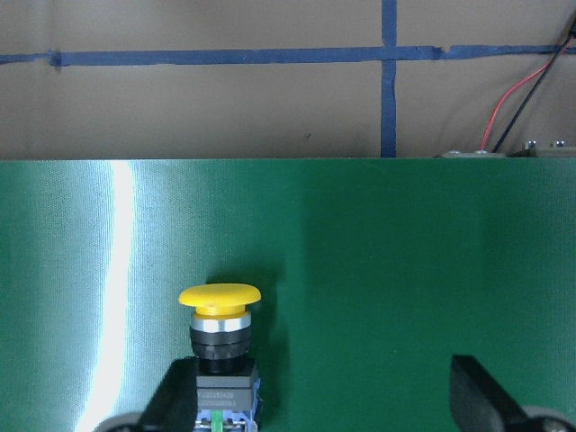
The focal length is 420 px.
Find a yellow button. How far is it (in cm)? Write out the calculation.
Position in the image: (212, 301)
Opposite edges: (184, 304), (260, 295)
Size in the image = √((260 − 184)² + (304 − 295)²) = 77 px
Real size ≈ 3.8 cm
Depth = focal length × real size / size in the image = 420 × 3.8 / 77 = 20.7 cm
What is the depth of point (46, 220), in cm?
22.7
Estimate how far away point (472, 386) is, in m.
0.127
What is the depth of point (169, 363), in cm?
22.3
